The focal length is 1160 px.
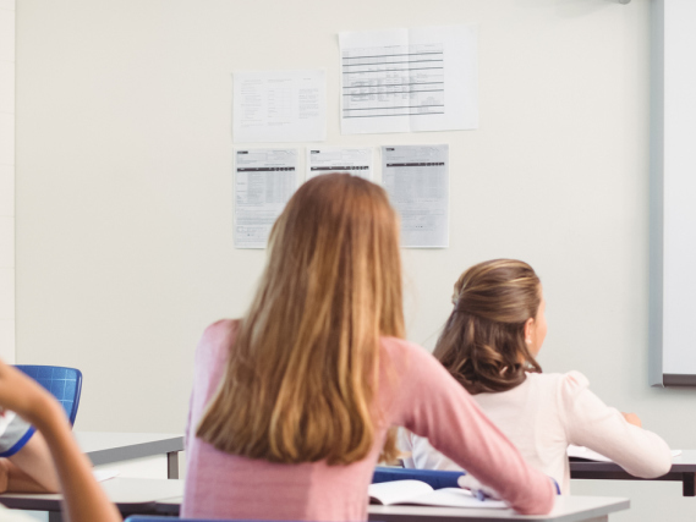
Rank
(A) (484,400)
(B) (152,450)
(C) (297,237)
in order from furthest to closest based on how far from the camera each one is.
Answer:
(B) (152,450) → (A) (484,400) → (C) (297,237)

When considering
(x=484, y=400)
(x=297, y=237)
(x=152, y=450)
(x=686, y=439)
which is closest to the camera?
(x=297, y=237)

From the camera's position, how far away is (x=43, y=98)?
4.18 meters

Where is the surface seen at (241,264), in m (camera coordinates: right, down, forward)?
(-0.37, 0.01, 4.02)

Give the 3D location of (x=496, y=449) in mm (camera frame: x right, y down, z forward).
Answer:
(195, 249, 1535)

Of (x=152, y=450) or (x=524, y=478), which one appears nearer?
(x=524, y=478)

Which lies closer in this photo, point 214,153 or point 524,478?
point 524,478

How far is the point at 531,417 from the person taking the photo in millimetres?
2060

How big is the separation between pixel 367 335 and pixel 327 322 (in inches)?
2.2

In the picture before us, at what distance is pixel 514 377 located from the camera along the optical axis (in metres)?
2.07

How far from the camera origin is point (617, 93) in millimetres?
3627

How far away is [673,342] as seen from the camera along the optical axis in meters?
3.57

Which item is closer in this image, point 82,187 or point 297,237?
point 297,237

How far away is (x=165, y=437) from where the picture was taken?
2.94 meters

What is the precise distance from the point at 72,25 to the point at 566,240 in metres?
1.91

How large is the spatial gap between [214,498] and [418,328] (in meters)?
2.37

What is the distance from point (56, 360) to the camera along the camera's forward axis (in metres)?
4.22

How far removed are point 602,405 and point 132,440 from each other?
48.9 inches

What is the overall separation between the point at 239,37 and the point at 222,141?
36 centimetres

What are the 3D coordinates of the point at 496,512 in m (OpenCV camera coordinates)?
(0.22, 0.37, 1.70)

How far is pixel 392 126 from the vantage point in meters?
3.81

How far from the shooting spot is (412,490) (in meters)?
1.84

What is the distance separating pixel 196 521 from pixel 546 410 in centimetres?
96
